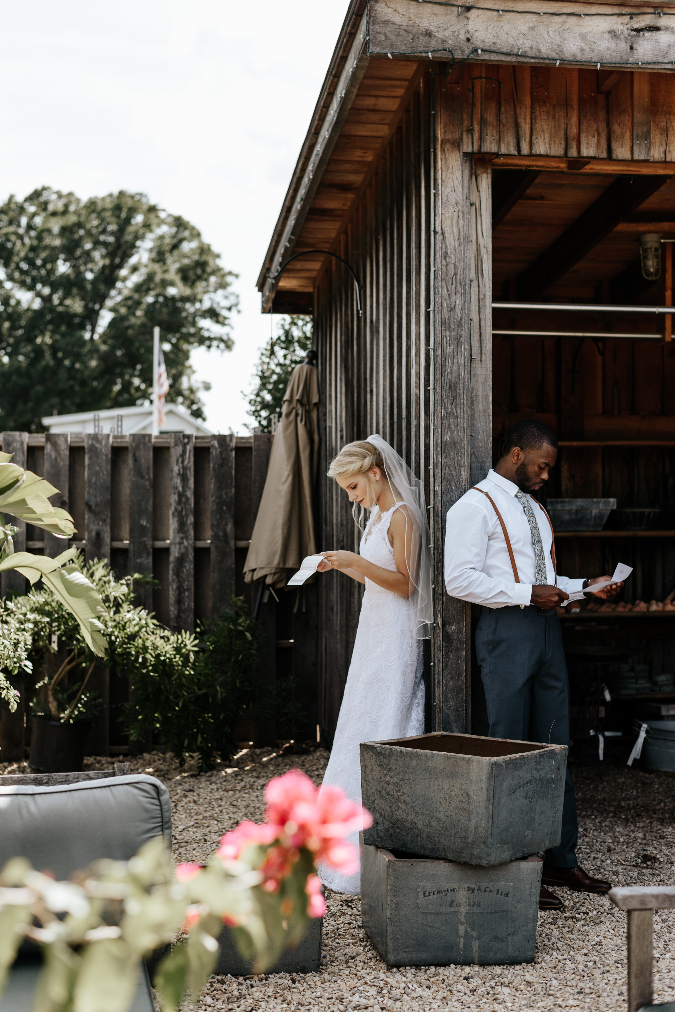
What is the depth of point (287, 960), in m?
2.662
